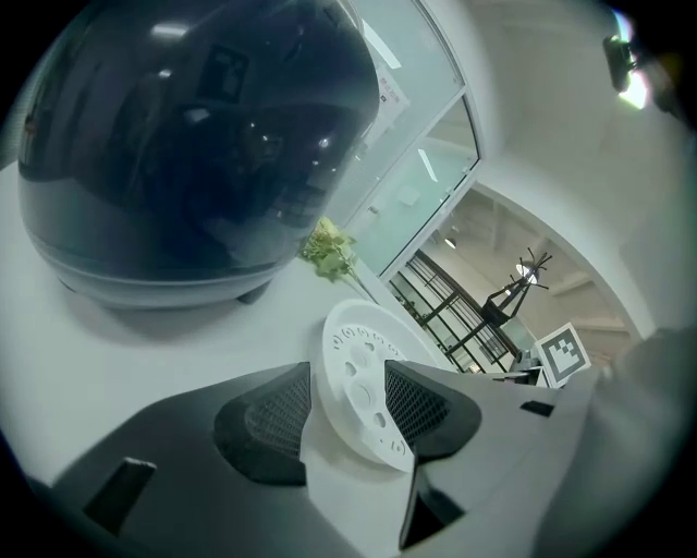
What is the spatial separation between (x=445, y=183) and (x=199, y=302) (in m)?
2.233

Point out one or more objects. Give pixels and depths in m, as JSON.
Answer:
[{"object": "tray", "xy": [364, 371], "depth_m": 0.188}]

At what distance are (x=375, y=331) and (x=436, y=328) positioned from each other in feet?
6.132

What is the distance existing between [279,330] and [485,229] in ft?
14.808

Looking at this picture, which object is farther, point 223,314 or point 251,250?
point 223,314

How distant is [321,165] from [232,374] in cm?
16.4

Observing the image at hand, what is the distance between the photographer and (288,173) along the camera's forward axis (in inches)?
2.89

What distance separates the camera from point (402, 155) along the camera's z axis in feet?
3.361

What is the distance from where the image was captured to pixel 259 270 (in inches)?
4.25

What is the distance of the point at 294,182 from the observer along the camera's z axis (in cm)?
8.0

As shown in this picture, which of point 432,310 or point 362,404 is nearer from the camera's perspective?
point 362,404

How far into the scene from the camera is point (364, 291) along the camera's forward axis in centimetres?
38.8

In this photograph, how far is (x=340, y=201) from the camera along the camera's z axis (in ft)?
3.700

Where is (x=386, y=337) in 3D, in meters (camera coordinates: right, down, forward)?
(0.068, 0.097, 0.274)

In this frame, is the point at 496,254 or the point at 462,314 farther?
the point at 496,254

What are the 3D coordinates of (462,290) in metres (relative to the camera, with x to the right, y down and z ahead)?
(1.290, 0.098, 1.624)

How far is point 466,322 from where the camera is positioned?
1.558 m

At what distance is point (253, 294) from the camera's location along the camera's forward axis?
162 mm
